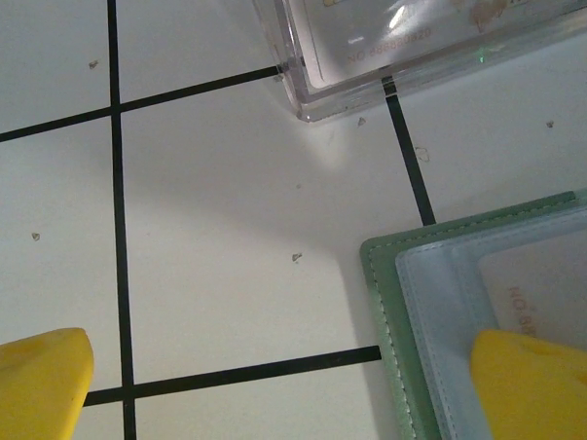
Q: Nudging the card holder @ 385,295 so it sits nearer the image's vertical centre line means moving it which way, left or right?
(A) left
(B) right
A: (A) left
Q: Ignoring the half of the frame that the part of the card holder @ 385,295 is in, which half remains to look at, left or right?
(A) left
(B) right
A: (A) left
